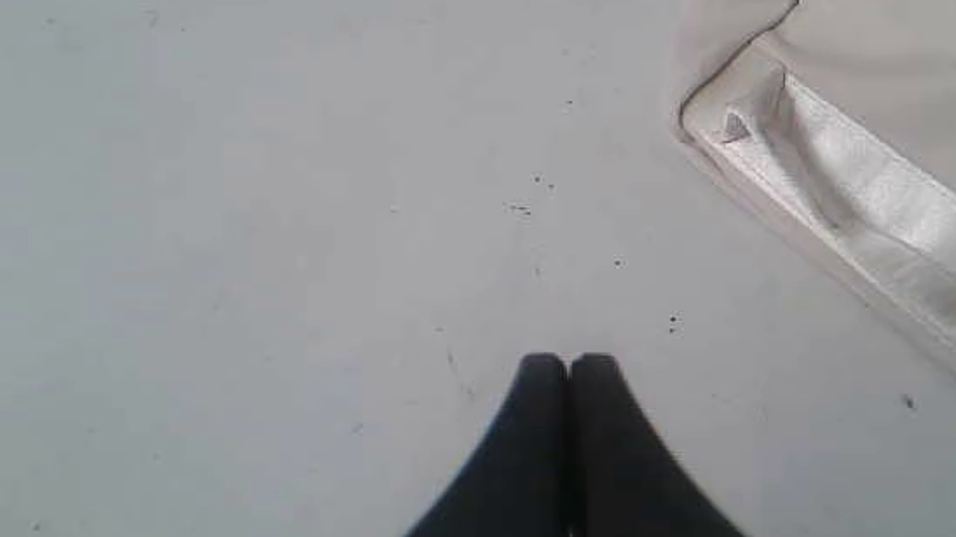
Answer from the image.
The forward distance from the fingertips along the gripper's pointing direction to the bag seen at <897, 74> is 0.159 m.
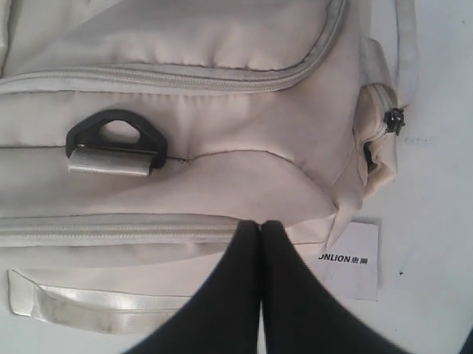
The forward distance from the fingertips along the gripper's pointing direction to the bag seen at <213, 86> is 0.098 m.
